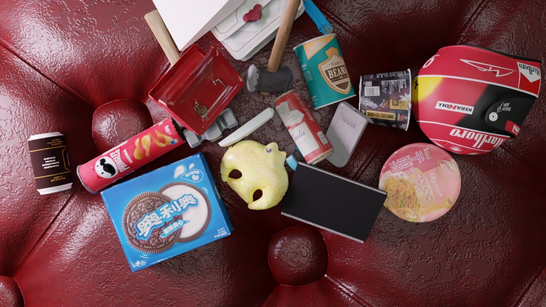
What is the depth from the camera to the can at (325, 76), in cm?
103.9
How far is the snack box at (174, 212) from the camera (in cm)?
105.1
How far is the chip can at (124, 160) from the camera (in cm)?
103.9
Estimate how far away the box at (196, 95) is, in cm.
98.7
